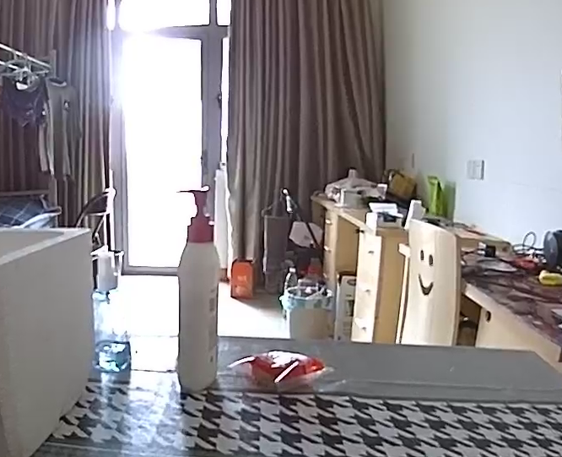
If you measured from the camera, would the surface at (x=272, y=127) or the surface at (x=331, y=394) be closer? Tell me briefly.
=> The surface at (x=331, y=394) is in front.
What depth would a depth sensor at the camera report for the surface at (x=8, y=437)? Tell me briefly.
=> 0.32 m from the camera.
I want to know how far the surface at (x=515, y=15) is from the camera. Tell me briefly.
=> Its depth is about 1.90 m.
